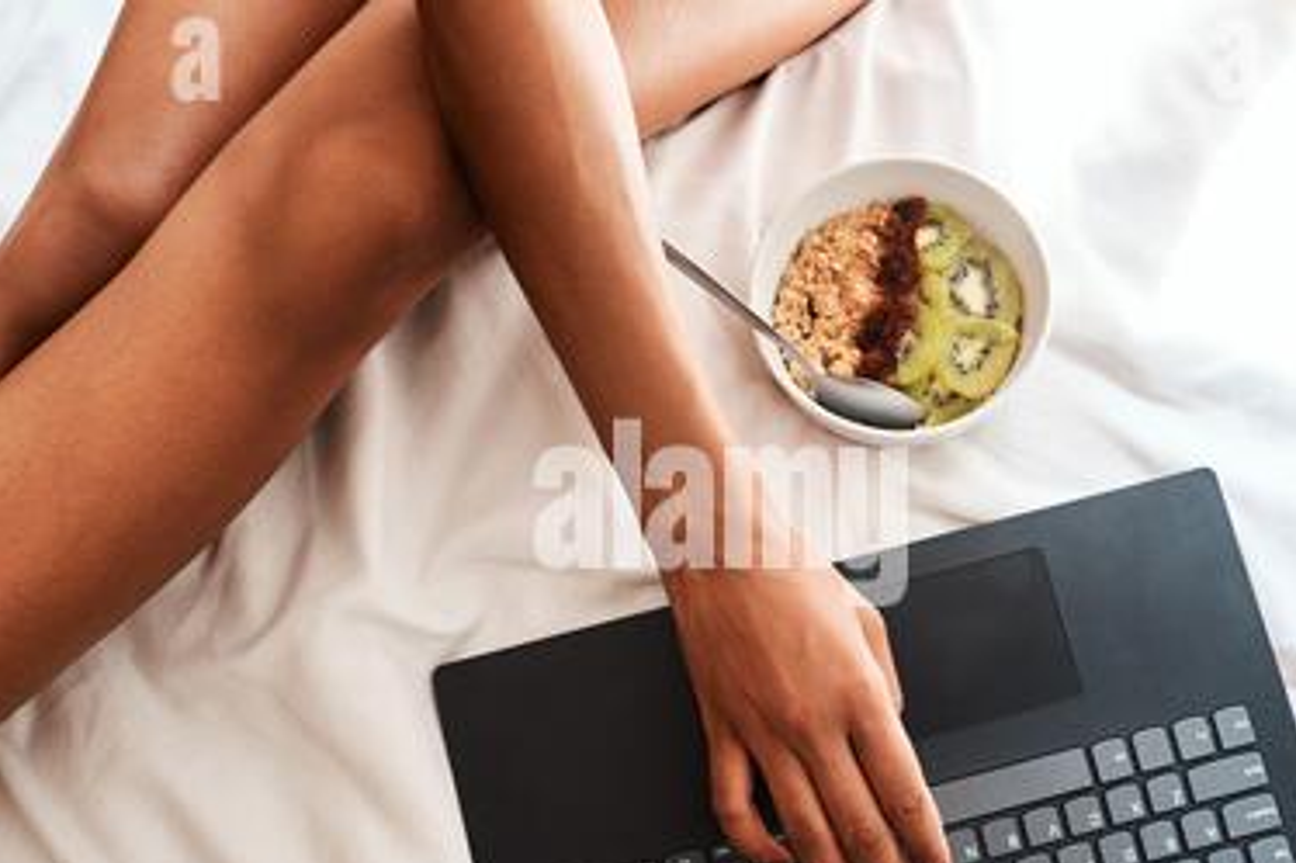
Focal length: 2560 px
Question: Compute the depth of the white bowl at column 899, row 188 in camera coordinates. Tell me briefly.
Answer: 114.0 centimetres.

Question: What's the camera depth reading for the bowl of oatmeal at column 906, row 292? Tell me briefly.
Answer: I'd say 113.4 centimetres.

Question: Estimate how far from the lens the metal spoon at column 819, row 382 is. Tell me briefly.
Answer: Maybe 112.5 centimetres.

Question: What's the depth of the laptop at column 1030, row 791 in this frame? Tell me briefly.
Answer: Approximately 109.3 centimetres.

